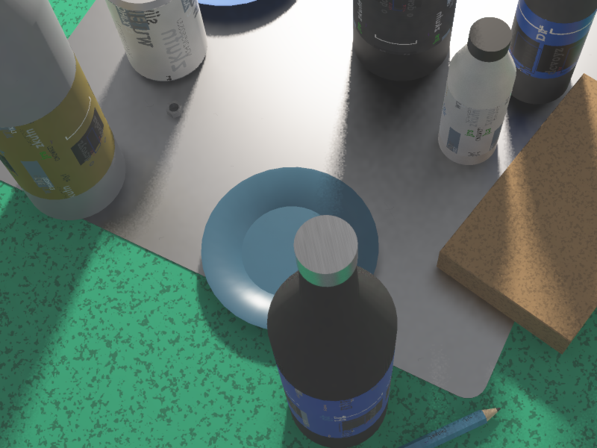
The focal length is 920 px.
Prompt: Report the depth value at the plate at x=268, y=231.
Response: Approx. 76.0 centimetres

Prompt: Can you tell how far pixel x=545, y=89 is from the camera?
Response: Approx. 77.9 centimetres

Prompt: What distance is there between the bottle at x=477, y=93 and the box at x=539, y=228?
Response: Approx. 11.8 centimetres

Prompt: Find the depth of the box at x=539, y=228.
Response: Approx. 71.6 centimetres

